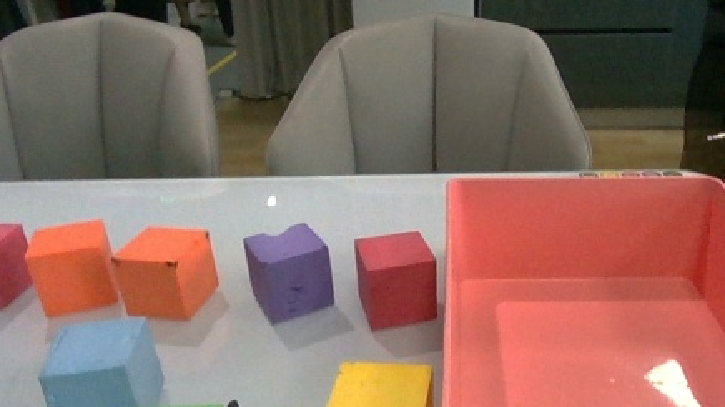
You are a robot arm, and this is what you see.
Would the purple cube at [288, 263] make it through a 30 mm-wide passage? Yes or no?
No.

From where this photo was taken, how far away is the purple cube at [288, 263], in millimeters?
About 561 mm.

